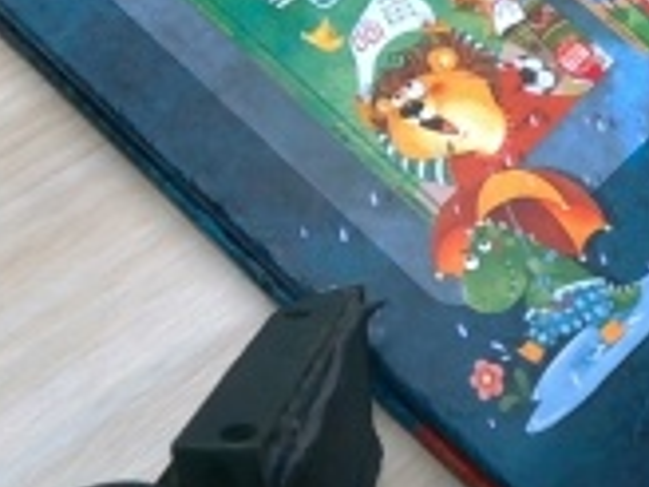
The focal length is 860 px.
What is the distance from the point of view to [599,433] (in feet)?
0.326

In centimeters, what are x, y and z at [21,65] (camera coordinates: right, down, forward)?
(-5.0, -3.0, 16.5)

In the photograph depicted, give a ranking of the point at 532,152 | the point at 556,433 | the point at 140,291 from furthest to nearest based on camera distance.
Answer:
the point at 140,291, the point at 532,152, the point at 556,433

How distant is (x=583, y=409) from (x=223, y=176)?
0.185ft

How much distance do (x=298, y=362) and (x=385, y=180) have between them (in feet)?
0.155

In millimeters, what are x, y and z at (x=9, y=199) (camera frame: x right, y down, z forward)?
(-50, -7, 157)

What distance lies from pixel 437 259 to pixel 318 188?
0.74 inches

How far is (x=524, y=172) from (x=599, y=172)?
0.012 meters

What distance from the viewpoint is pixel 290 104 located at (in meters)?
0.129

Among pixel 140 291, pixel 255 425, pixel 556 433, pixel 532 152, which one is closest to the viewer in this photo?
pixel 255 425

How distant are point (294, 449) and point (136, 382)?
7.5cm

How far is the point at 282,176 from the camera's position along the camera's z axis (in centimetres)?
12.1

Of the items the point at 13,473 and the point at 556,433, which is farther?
the point at 13,473

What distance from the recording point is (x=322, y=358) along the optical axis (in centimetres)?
8.1

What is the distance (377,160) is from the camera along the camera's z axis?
0.123 metres

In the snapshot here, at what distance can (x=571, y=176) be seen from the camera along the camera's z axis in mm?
126

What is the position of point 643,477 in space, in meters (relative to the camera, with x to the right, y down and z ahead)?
(0.037, 0.028, 0.096)

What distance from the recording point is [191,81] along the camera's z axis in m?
0.131

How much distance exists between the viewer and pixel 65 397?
14.2 cm

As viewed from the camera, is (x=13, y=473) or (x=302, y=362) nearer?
(x=302, y=362)

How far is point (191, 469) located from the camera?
0.070 m

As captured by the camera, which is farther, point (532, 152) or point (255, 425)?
point (532, 152)
